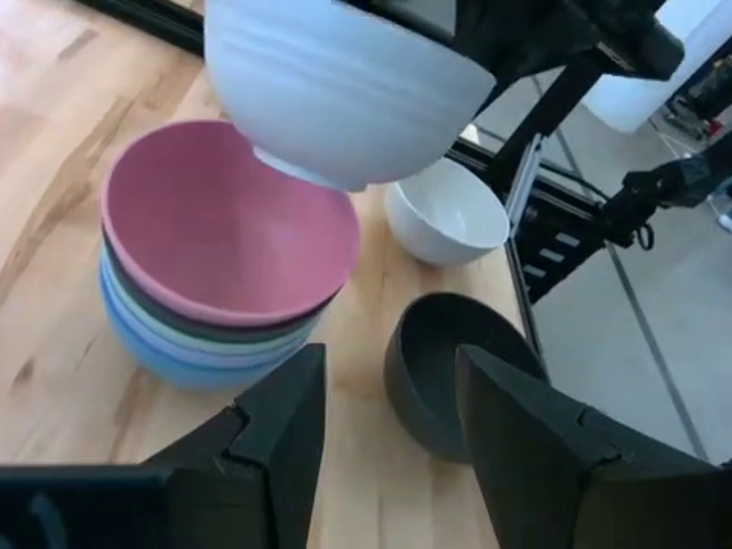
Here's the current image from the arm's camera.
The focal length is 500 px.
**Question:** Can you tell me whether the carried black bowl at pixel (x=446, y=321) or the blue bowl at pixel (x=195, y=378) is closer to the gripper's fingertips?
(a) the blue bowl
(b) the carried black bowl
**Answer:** a

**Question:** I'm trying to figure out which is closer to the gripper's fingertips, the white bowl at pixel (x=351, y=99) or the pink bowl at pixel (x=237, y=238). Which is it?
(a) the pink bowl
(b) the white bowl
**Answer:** b

